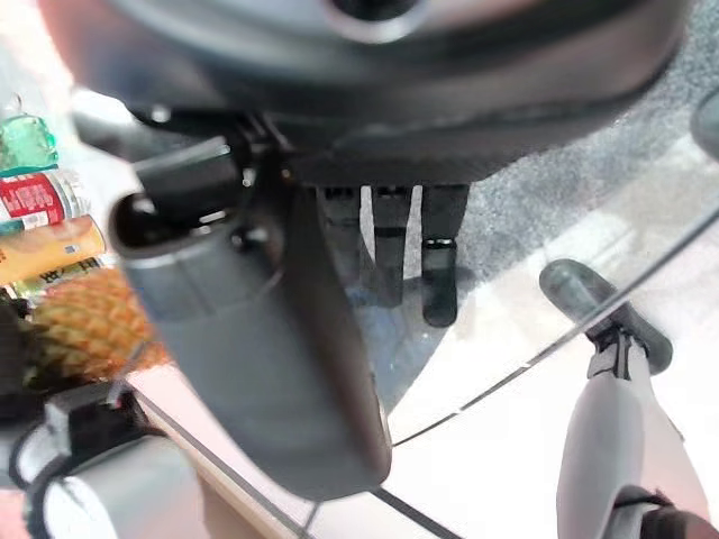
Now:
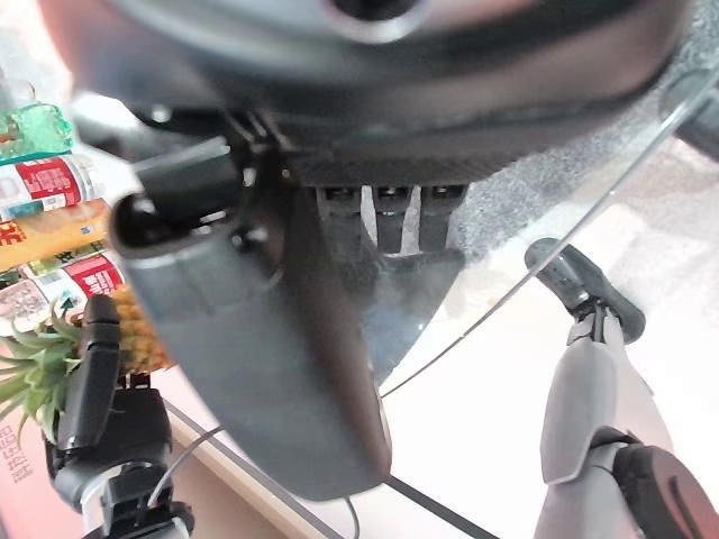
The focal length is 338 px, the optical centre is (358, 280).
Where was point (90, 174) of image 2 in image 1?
[75, 190]
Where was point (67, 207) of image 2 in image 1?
[51, 225]
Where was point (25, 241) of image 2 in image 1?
[5, 262]
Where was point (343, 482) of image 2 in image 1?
on the gripper
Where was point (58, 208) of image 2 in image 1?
[41, 226]
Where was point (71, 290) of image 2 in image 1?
hidden
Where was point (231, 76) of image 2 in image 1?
on the gripper
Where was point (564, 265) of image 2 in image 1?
[584, 288]
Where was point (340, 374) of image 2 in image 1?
on the gripper
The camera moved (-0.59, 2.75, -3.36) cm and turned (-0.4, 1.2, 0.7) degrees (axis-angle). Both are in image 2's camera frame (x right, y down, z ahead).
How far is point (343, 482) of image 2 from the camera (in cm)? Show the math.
Match in image 1: it moves with the camera, so can't triangulate
Estimated depth ~ 9.1 cm
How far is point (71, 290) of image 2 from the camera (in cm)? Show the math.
Match in image 1: hidden, so can't triangulate
Estimated depth ~ 42.9 cm
